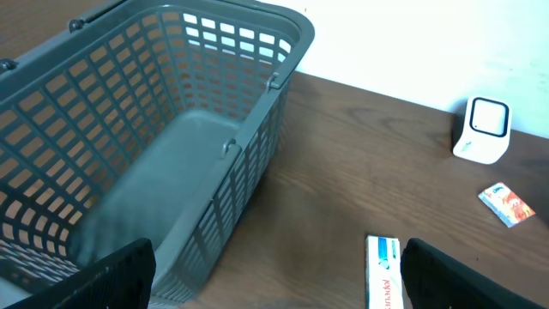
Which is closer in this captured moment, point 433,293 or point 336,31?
point 433,293

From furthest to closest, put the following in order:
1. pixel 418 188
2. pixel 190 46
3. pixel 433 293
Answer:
pixel 418 188
pixel 190 46
pixel 433 293

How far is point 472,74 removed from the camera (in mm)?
606

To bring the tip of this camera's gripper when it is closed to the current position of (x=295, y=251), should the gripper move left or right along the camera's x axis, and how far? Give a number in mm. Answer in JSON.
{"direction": "right", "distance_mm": 33}

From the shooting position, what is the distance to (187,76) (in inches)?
21.30

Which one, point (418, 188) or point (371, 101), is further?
point (371, 101)

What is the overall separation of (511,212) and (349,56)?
1.528 ft

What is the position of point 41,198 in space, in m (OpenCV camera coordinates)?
(-0.321, 0.060, 0.377)

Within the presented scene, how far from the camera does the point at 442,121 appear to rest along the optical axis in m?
0.670

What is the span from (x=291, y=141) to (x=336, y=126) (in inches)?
4.63

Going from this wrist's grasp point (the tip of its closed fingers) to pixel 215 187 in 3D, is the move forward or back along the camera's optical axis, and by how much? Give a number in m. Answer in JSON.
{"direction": "forward", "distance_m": 0.128}

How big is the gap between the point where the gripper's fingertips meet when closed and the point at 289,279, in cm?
38.7

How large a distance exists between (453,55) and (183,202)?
0.628m

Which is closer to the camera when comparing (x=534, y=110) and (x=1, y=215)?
(x=1, y=215)

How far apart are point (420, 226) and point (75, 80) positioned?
0.595 metres

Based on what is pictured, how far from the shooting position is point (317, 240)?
1.588 feet

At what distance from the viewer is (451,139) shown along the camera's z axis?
63.6 centimetres

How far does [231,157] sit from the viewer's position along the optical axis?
241 mm

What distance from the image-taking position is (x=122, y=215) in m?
0.465

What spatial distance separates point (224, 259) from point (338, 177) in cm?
26.8

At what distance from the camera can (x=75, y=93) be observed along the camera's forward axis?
37.4 centimetres

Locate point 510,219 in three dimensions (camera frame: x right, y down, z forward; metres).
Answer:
(0.432, 0.119, 0.507)

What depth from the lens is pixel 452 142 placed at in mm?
629

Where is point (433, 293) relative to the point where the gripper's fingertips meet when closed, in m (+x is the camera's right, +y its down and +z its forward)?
(0.046, 0.006, -0.017)

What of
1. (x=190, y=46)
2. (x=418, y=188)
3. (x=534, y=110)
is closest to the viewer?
(x=190, y=46)

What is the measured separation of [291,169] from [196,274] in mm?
290

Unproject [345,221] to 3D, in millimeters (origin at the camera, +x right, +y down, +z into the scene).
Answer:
(125, 122, 507)
